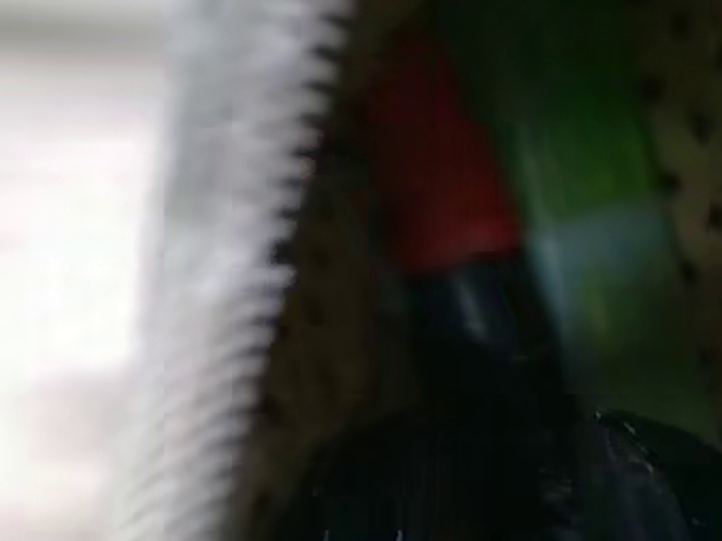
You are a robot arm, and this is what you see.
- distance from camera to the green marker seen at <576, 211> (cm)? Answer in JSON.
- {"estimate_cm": 10.3}
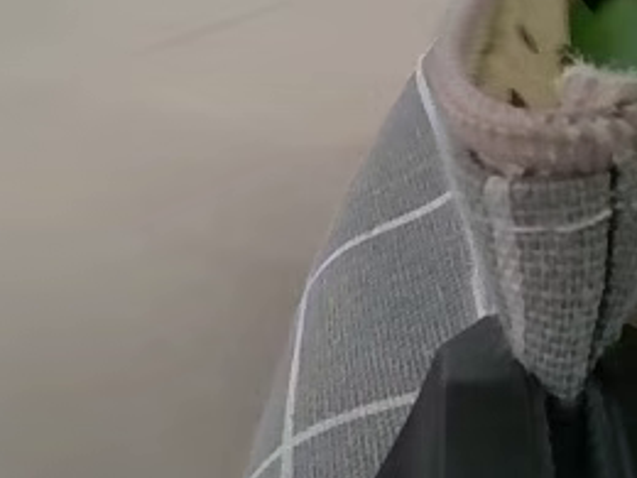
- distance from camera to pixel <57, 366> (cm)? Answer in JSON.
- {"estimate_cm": 21.4}
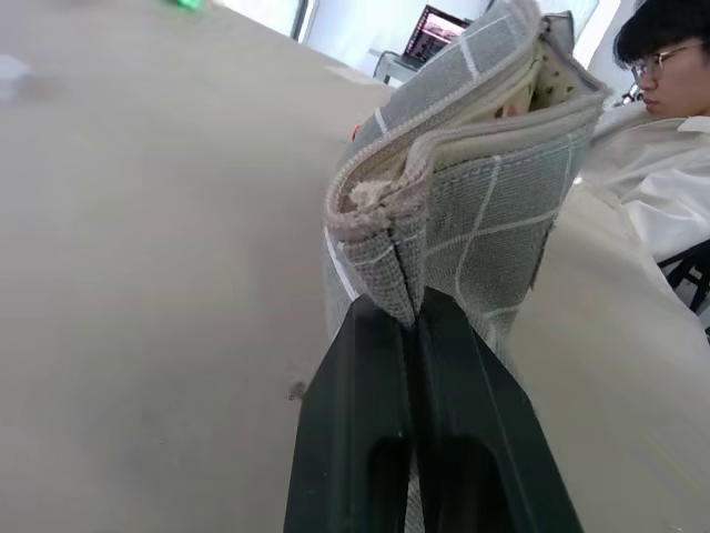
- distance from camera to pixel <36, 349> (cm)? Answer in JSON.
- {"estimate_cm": 10.9}
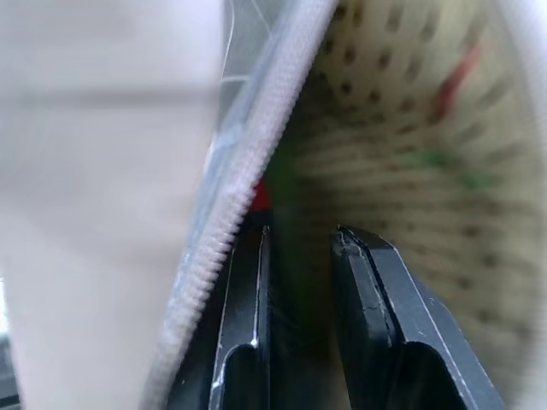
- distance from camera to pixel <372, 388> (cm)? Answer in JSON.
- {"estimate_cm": 6.2}
